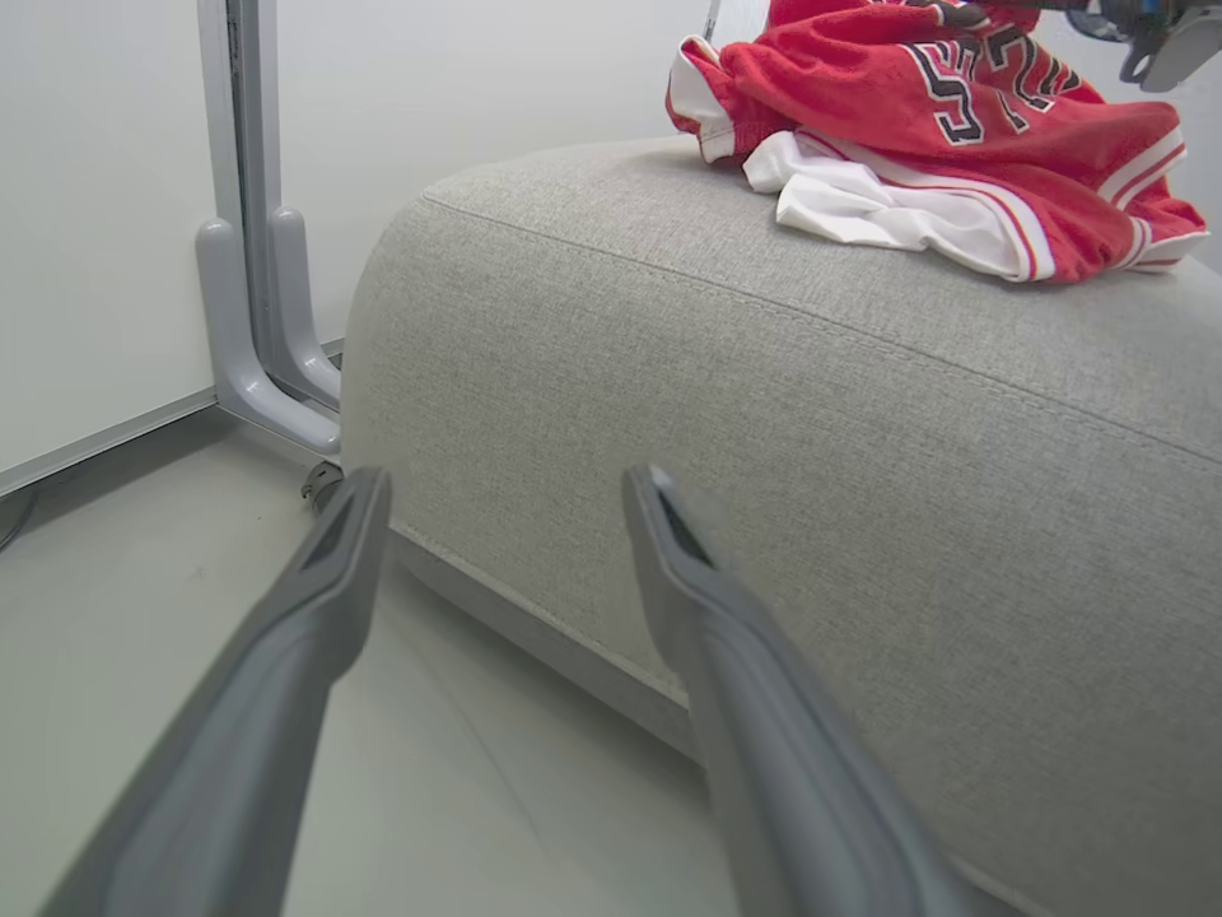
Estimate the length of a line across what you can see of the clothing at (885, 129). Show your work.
Actual size ≈ 26.0 cm
Opposite edges: (667, 106), (1177, 161)
Size in pixels = √((1177 − 667)² + (161 − 106)²) = 513 px
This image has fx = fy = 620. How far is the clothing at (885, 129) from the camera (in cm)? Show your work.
Distance from the camera = focal length × actual size / size in pixels = 620 × 26.0 / 513 = 31.4 cm
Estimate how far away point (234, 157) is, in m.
0.537
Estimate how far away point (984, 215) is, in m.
0.263
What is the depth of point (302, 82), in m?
0.561
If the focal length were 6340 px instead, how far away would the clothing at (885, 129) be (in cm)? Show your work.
Distance from the camera = focal length × actual size / size in pixels = 6340 × 26.0 / 513 = 321.3 cm
